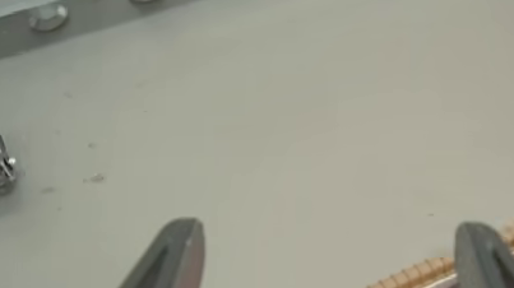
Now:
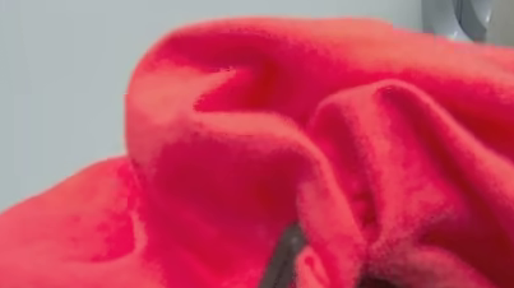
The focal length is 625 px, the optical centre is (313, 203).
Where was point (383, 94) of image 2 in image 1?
moved
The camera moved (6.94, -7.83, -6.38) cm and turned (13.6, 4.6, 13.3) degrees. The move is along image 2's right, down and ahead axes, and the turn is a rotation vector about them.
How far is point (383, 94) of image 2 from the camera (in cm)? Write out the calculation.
Match in image 1: it moved, so can't triangulate
Depth ≈ 9.5 cm
